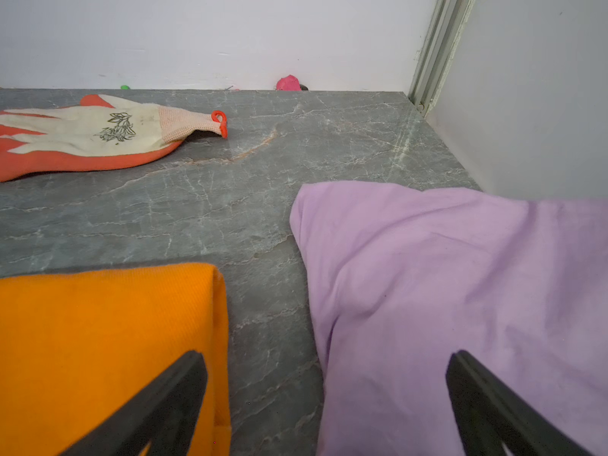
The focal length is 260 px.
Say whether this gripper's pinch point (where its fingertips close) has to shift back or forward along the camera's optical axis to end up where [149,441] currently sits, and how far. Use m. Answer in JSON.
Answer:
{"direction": "back", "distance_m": 0.022}

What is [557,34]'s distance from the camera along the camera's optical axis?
24.4cm

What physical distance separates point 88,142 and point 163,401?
0.886 feet

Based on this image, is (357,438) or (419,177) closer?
(357,438)

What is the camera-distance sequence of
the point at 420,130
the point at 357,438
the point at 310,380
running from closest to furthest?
the point at 357,438 → the point at 310,380 → the point at 420,130

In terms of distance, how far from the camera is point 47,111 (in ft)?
0.890

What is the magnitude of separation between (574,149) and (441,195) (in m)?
0.167

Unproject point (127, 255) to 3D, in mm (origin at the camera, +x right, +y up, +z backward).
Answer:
(-130, -19, -201)

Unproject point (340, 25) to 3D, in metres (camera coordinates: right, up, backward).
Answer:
(0.054, 0.277, -0.368)

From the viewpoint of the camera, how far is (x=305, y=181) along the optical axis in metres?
0.261

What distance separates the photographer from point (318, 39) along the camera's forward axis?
37.6 cm

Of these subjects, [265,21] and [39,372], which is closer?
[39,372]

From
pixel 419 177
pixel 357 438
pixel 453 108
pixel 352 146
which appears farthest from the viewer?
pixel 453 108

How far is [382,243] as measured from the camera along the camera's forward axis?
186 millimetres

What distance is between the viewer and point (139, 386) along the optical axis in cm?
11.9

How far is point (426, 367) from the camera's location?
14.0 centimetres

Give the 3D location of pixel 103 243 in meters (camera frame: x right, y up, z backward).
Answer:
(-0.151, -0.011, -0.206)

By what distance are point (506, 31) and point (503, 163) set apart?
0.151 meters

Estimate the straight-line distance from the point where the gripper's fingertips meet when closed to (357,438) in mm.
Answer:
53

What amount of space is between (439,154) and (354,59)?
0.687ft

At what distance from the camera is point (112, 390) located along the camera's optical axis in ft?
0.392

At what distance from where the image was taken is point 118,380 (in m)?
0.121

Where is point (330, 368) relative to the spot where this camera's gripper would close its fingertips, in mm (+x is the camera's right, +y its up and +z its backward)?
(8, -23, -47)

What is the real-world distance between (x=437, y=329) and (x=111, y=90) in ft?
1.515

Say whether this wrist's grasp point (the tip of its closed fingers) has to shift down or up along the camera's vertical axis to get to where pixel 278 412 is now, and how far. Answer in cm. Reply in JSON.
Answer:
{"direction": "down", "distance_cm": 4.6}
